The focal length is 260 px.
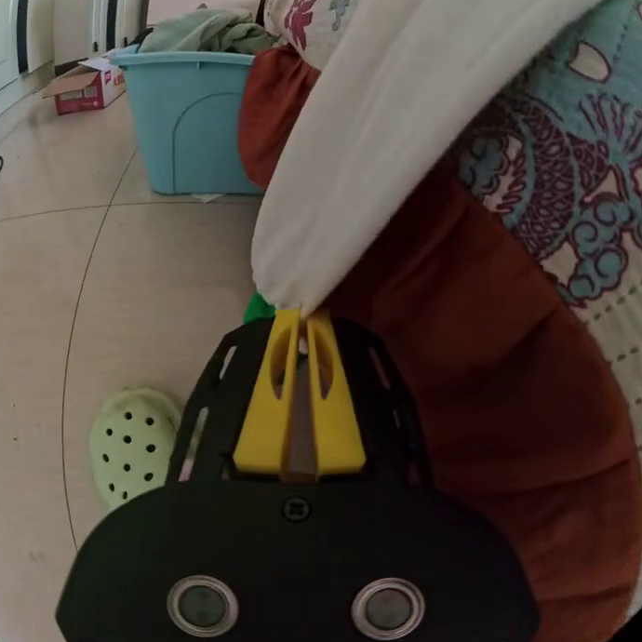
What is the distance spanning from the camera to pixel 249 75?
0.978 ft

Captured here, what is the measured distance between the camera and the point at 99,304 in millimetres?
338

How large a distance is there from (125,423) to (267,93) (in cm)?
50.8

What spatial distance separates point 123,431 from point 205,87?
52.7cm

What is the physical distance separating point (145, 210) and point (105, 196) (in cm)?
13.4

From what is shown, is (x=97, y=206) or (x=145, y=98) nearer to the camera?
(x=145, y=98)

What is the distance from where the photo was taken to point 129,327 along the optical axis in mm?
343

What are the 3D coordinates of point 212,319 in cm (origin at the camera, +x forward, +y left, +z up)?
(39.6, 17.4, 0.1)

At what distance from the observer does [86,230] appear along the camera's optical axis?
1.254 feet

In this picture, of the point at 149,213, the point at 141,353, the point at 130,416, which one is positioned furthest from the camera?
the point at 149,213

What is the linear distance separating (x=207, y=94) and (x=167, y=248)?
29.5 centimetres

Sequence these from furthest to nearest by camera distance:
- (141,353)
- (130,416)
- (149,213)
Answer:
(149,213), (141,353), (130,416)

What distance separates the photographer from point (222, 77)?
292 mm

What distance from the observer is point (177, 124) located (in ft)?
1.149

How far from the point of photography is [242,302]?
42.6 cm

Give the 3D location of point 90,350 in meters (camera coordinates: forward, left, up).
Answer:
(0.304, 0.353, -0.052)

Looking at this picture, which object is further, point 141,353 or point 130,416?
point 141,353

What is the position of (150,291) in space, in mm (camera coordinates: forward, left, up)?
(381, 288, 46)

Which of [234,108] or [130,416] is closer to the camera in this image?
[130,416]

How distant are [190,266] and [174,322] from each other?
11.5 cm

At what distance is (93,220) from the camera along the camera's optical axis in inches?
15.63

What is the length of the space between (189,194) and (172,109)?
21.2 cm

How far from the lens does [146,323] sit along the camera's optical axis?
356 mm
